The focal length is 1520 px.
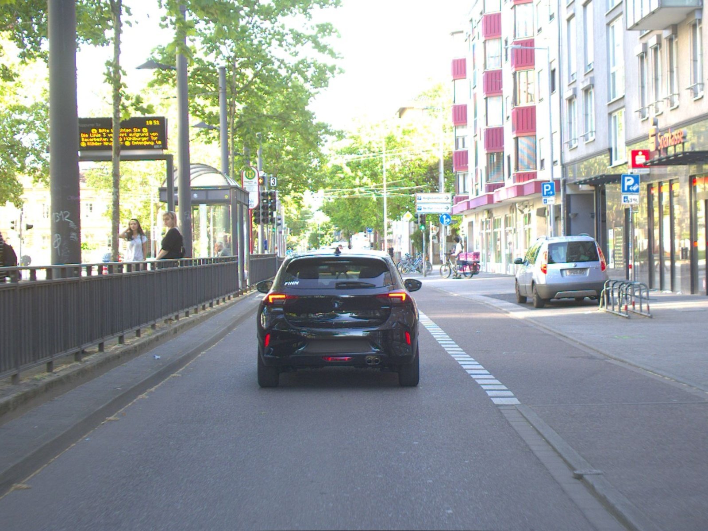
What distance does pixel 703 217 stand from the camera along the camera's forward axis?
123 feet

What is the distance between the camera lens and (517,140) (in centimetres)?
7353

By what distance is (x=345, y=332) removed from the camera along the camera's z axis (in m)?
15.0

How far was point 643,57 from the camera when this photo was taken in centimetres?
4409

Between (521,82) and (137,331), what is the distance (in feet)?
183

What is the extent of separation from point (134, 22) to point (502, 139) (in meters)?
53.4

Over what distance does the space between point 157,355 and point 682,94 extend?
947 inches

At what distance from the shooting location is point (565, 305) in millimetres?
34724

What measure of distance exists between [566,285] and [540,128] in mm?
30233

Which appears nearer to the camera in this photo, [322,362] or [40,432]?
[40,432]

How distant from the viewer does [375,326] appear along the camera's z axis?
14995mm

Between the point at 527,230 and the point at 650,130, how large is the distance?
89.5 ft

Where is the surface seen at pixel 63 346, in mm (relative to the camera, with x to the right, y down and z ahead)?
(-2622, 727, 13708)

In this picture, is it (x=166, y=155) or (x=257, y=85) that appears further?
(x=257, y=85)

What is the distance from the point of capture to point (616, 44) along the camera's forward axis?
48.4 meters

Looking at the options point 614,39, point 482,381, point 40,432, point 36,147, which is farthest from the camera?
point 36,147

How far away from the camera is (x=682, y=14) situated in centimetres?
3574

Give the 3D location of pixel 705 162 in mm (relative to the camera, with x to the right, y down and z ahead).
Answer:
(7947, -2326, 34268)

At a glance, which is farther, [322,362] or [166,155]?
[166,155]

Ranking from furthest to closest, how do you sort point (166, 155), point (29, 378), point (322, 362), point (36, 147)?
point (36, 147) > point (166, 155) > point (322, 362) > point (29, 378)

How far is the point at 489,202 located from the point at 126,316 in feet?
195

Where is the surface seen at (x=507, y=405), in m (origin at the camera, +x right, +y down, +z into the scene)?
(1.50, 1.36, 14.81)

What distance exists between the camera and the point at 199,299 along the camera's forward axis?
2484 cm
